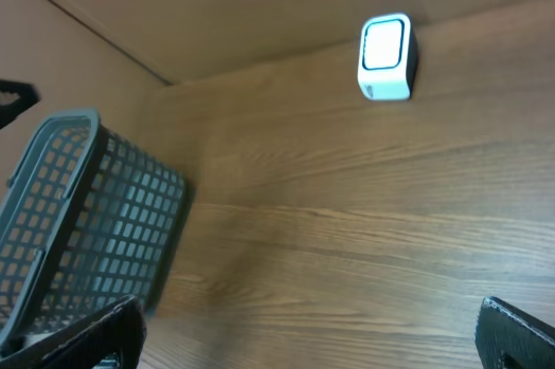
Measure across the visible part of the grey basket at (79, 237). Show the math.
Real span ≈ 35.8 cm
Edges: (37, 333), (128, 141)
Span in pixels = √((128 - 37)² + (333 - 141)²) = 212 px
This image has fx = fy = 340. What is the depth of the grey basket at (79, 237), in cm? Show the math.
Distance = focal length × real span / span in pixels = 340 × 35.8 / 212 = 57.4 cm
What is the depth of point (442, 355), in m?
0.455
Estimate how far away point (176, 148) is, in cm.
94.6
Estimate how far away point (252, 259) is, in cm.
67.7
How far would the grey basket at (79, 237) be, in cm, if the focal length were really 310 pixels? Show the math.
Distance = focal length × real span / span in pixels = 310 × 35.8 / 212 = 52.3 cm
